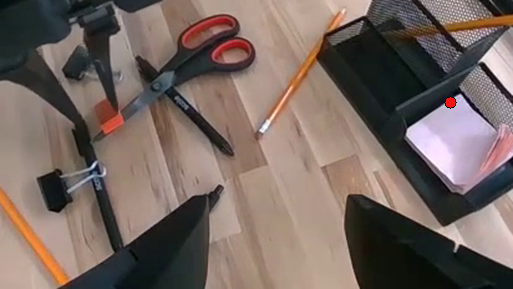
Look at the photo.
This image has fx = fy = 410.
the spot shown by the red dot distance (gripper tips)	32.8 cm
